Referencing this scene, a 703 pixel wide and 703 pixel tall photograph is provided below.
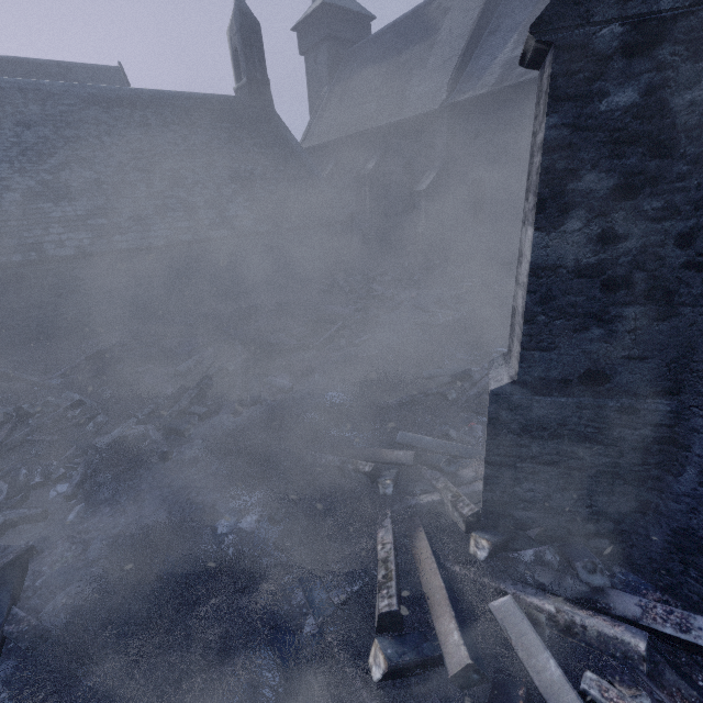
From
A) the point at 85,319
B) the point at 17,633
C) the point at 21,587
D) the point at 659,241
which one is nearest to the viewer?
the point at 659,241

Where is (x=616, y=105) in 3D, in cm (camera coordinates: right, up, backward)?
(163, 151, -216)

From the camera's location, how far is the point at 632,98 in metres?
2.13

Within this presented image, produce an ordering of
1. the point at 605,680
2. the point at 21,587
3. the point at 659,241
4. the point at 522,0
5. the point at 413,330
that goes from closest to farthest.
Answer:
the point at 659,241 → the point at 605,680 → the point at 21,587 → the point at 413,330 → the point at 522,0

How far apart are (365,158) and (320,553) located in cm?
2146

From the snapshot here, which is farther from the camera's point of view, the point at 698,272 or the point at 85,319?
the point at 85,319

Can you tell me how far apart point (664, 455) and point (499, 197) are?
48.9 ft

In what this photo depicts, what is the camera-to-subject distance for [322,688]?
2861mm

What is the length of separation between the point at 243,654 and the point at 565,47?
5.20m

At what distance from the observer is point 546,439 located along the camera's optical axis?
10.4ft

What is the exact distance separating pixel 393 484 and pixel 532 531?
157 centimetres

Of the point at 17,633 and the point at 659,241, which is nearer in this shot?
the point at 659,241

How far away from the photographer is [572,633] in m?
2.96

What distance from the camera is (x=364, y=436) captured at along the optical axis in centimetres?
608

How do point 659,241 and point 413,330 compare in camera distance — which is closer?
point 659,241

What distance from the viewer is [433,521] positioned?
4152 mm

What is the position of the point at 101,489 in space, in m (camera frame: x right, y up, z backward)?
(-3.87, -2.14, -5.45)

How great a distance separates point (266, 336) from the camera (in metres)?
10.1

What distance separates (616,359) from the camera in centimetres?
276

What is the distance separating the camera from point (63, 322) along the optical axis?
1180 cm

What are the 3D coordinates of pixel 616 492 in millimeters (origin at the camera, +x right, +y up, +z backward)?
(2400, -1277, -3180)

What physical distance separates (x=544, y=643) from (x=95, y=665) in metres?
4.03

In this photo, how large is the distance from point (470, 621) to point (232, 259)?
14.2 meters
